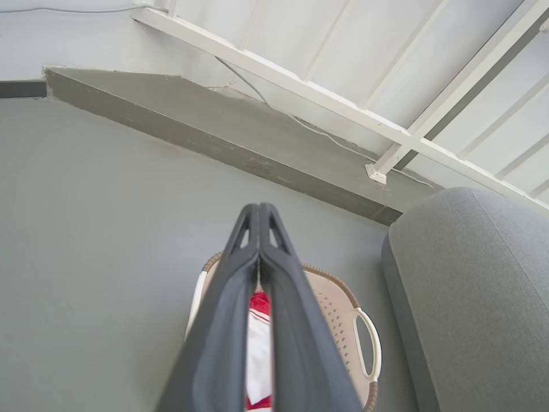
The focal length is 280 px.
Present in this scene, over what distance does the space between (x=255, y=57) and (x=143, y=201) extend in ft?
1.535

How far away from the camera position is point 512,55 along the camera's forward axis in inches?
34.34

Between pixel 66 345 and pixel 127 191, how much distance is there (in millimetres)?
312

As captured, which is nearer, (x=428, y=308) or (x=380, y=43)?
(x=428, y=308)

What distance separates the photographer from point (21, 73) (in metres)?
0.558

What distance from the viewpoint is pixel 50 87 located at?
61.5 cm

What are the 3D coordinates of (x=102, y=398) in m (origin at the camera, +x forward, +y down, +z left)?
(0.362, 0.267, 0.236)

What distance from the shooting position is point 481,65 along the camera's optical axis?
72.8cm

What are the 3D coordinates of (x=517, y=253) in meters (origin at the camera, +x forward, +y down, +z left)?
(0.495, 0.081, -0.409)

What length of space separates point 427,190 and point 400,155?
307 millimetres

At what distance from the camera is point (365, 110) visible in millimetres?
831

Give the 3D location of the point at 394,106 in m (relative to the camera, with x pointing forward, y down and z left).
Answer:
(1.030, -0.361, -0.432)

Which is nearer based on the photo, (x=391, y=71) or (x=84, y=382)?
(x=84, y=382)

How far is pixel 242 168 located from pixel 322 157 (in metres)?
0.280

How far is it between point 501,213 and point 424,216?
135 millimetres

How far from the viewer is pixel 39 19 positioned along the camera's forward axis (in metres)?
0.504

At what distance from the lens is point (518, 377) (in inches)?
15.97

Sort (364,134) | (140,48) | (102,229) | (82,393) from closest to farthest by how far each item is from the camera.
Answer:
1. (82,393)
2. (102,229)
3. (140,48)
4. (364,134)

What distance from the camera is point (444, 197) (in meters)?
0.640

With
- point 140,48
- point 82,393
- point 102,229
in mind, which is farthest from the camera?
point 140,48

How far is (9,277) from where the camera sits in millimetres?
384

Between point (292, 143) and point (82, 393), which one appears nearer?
point (82, 393)

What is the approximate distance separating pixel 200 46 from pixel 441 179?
1.086m
